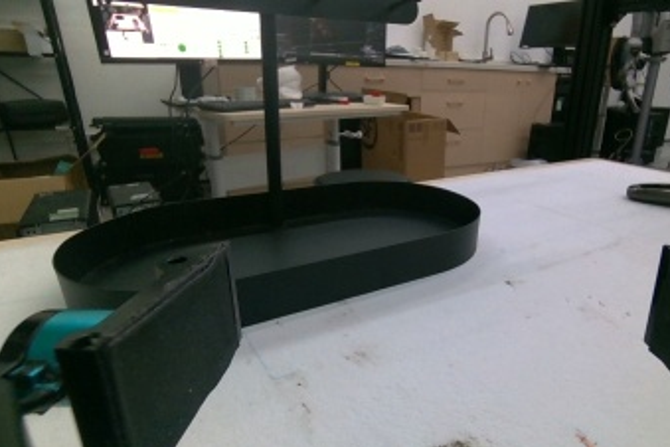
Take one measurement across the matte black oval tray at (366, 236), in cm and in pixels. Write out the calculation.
True size ≈ 25.9 cm
Edges: (60, 282), (478, 232)
Size in the image = sqrt((478 - 60)^2 + (282 - 232)^2) = 421 px
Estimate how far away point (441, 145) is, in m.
2.477
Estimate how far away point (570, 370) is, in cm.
21.0
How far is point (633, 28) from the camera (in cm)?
301.9
